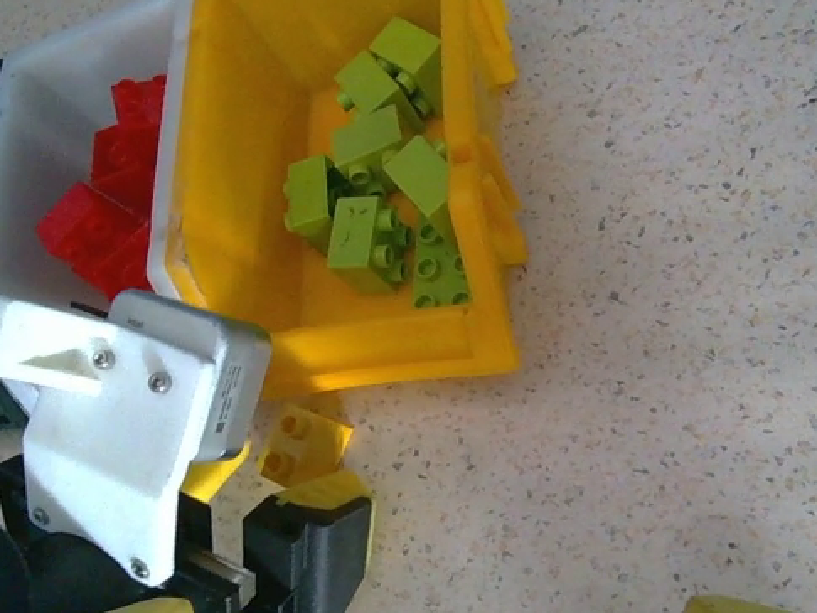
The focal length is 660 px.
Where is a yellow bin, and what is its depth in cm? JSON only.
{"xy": [273, 39], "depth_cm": 30.2}
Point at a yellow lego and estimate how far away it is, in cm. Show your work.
Position in the image: (307, 447)
Endpoints: (270, 438), (339, 464)
Size in the image = sqrt((339 - 270)**2 + (464 - 438)**2) = 74 px
Real size ~ 3.2 cm
Distance = focal length * real size / size in the image = 660 * 3.2 / 74 = 28.5 cm
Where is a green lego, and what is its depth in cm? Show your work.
Position in the image: (369, 238)
Endpoints: (364, 293), (373, 198)
Size in the image = sqrt((373 - 364)**2 + (293 - 198)**2) = 95 px
Real size ~ 4.0 cm
Distance = focal length * real size / size in the image = 660 * 4.0 / 95 = 27.8 cm
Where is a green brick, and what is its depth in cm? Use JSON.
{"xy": [369, 90], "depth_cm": 28.5}
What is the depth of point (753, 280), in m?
0.238
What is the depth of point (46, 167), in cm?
32.9
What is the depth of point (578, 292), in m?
0.263
